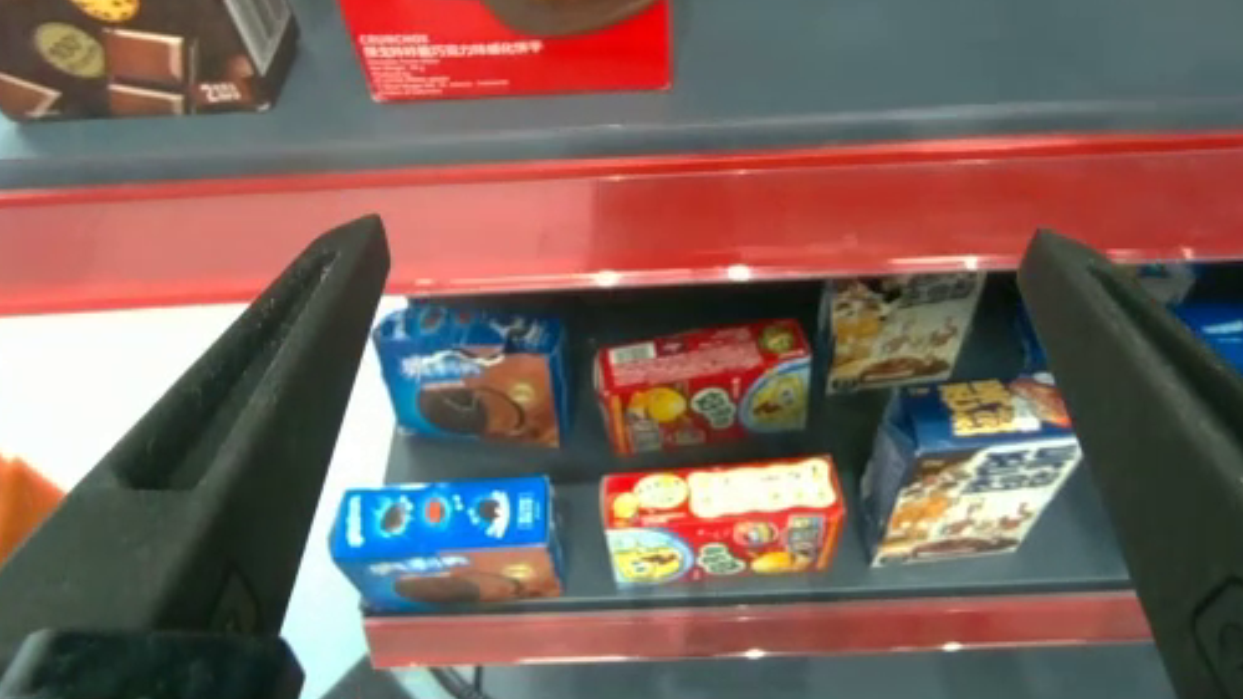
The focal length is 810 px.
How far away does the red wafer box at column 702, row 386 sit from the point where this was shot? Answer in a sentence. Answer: From the viewpoint of this photo, the red wafer box at column 702, row 386 is 22 inches away.
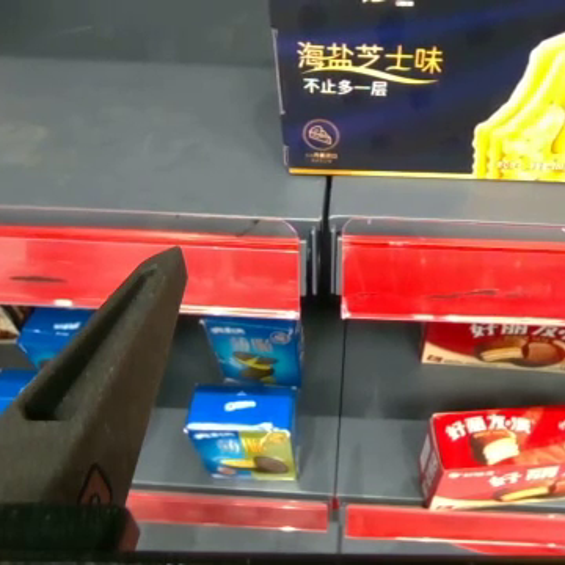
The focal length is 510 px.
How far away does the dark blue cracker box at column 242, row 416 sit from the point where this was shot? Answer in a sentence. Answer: From the viewpoint of this photo, the dark blue cracker box at column 242, row 416 is 18 inches away.
